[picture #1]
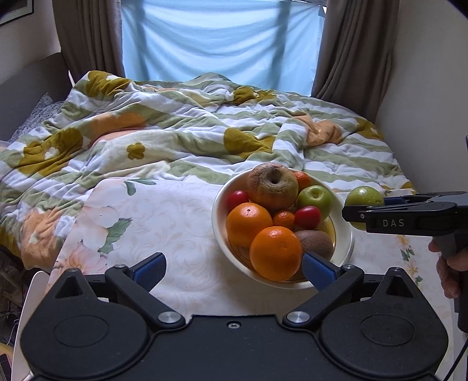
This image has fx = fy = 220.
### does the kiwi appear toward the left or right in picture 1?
right

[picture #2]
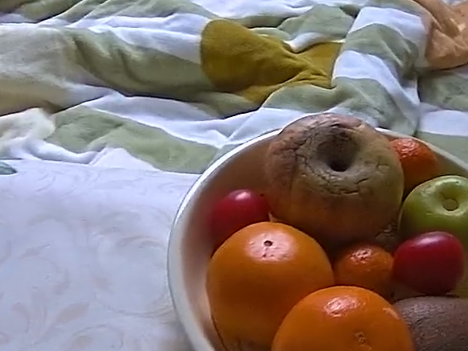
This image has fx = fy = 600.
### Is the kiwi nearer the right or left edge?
right

